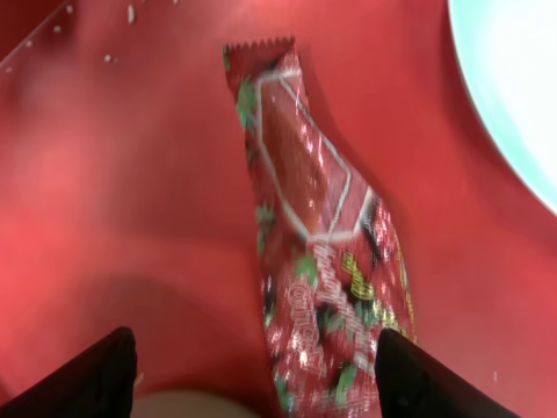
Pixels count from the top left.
Point 413,42 lies at a distance from the red wrapper at pixel 317,243 of about 7.7 cm.
From the viewpoint of this photo, the red wrapper at pixel 317,243 is 13.4 cm away.
The distance separating point 539,287 and point 127,250 is roughly 15.2 cm.
Point 413,42 sits 13.2 cm from the camera.
Point 324,17 is at a depth of 13.3 cm.
From point 548,330 to point 337,333 it is 7.4 cm.
